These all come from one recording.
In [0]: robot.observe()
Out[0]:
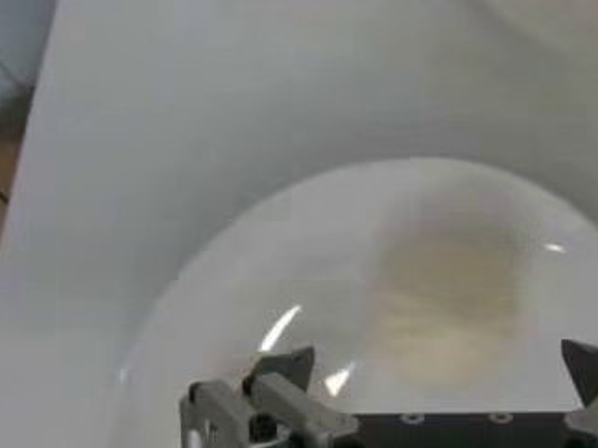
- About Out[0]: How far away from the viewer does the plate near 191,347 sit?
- Around 31.1cm.
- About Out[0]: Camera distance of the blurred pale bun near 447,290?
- 33.0cm.
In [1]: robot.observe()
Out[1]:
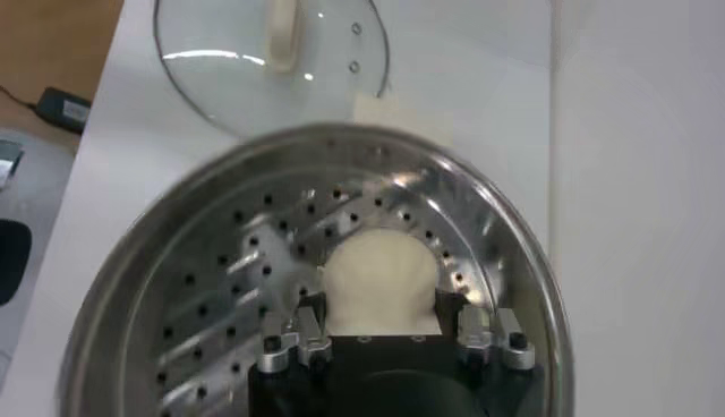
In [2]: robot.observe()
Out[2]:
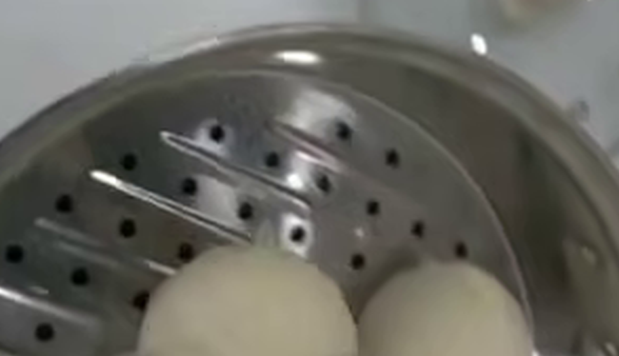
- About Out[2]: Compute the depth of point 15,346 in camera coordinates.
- About 23.3cm from the camera.
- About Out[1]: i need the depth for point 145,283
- That's 23.9cm.
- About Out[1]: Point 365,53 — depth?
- Depth: 50.1cm.
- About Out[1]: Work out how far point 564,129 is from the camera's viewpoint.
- It's about 56.8cm away.
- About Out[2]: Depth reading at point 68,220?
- Around 24.0cm.
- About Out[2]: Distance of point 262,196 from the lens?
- Maybe 27.4cm.
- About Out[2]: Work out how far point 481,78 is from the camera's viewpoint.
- It's about 23.4cm away.
